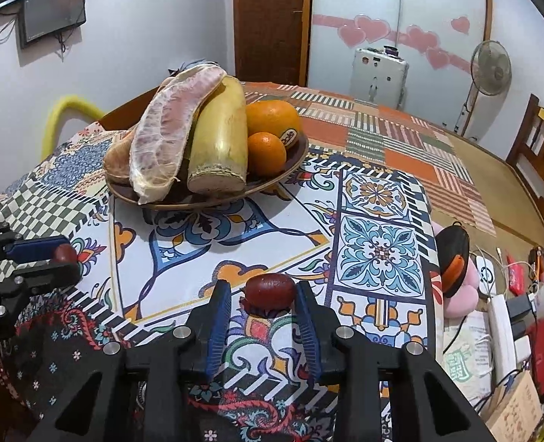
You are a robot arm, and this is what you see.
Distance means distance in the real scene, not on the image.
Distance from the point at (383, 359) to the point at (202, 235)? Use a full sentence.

distance from the point at (202, 235) to the point at (383, 359) is roughly 13.1 centimeters

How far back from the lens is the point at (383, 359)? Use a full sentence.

The depth of the point at (383, 359) is 6.5 centimeters.

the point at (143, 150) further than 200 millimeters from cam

No.

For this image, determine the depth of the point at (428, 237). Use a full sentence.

The estimated depth of the point at (428, 237) from the camera is 16.1 centimeters.

